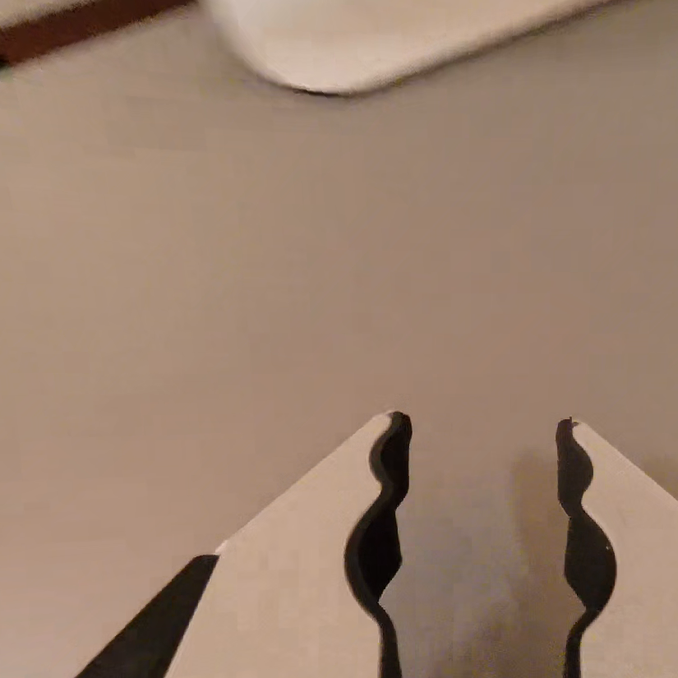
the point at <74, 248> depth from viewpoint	0.243 metres
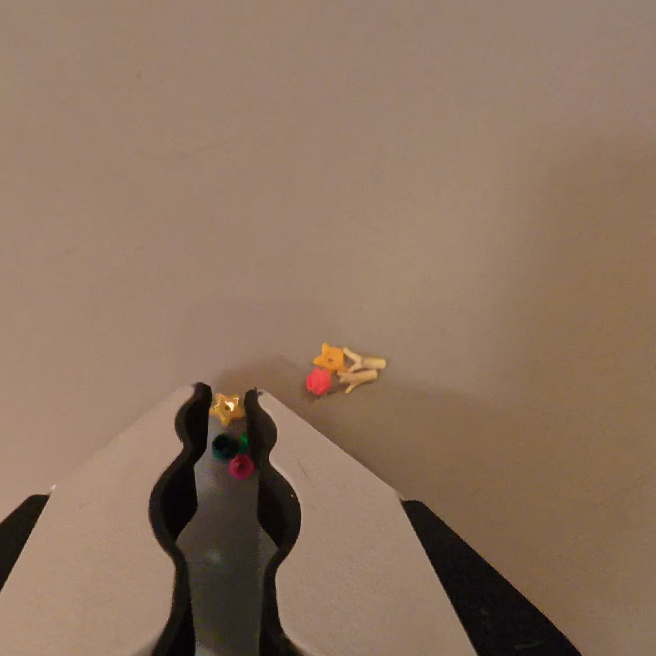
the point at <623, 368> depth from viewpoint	0.188 metres
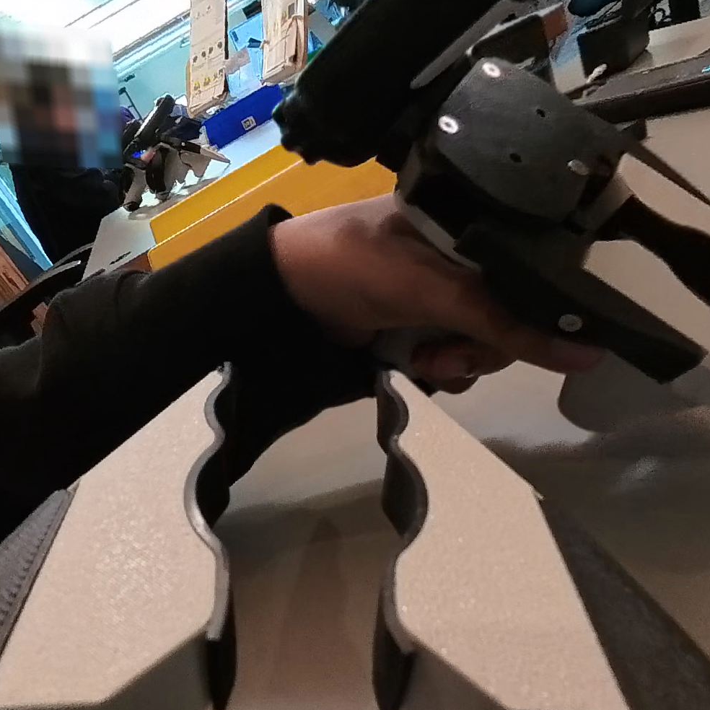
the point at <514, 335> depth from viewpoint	0.194 metres
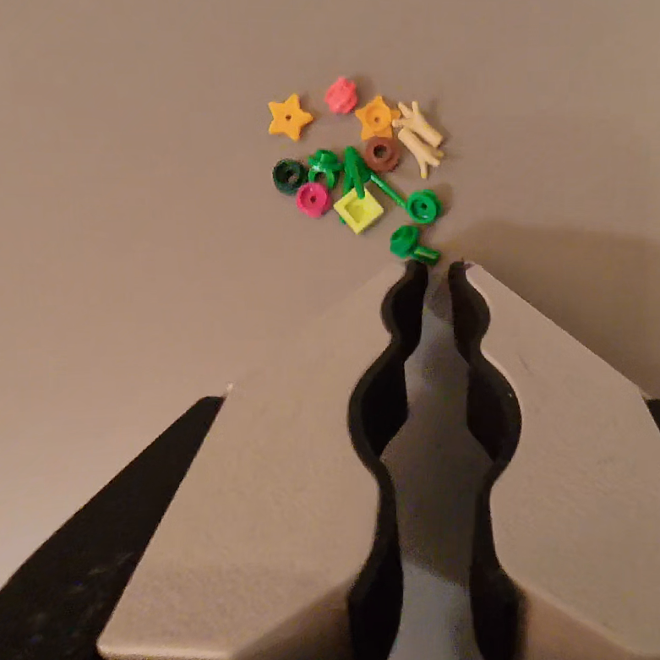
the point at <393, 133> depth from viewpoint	0.155 metres
